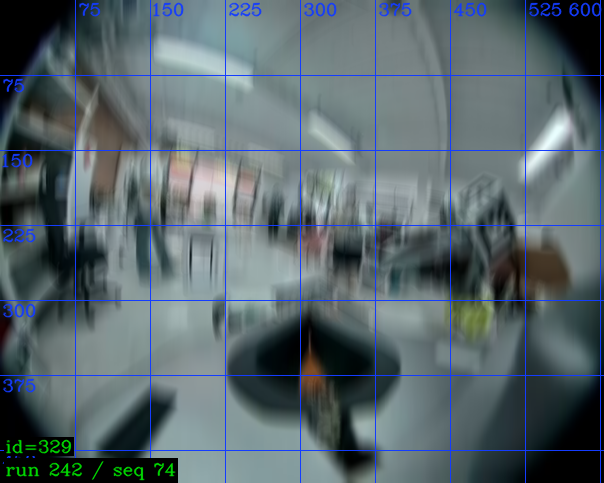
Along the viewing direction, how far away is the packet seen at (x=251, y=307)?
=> 0.46 metres
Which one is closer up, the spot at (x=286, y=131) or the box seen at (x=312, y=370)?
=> the box seen at (x=312, y=370)
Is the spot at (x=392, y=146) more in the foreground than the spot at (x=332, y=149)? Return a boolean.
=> true
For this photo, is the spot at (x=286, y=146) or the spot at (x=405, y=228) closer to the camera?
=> the spot at (x=405, y=228)
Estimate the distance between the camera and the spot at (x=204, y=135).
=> 2.64 metres
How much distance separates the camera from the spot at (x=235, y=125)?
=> 2.69 metres
